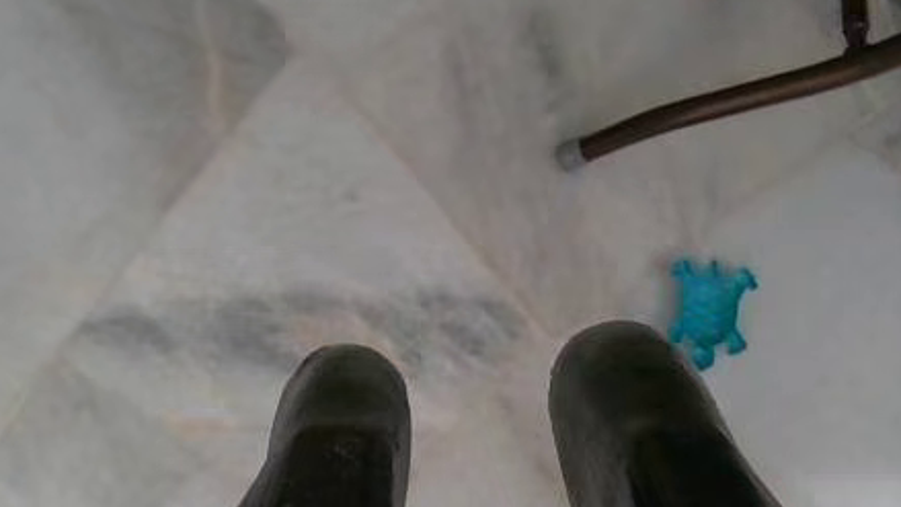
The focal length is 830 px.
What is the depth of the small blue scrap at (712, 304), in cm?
69.2
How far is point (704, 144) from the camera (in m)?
0.724
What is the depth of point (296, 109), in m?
0.759
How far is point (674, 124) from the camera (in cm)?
64.2
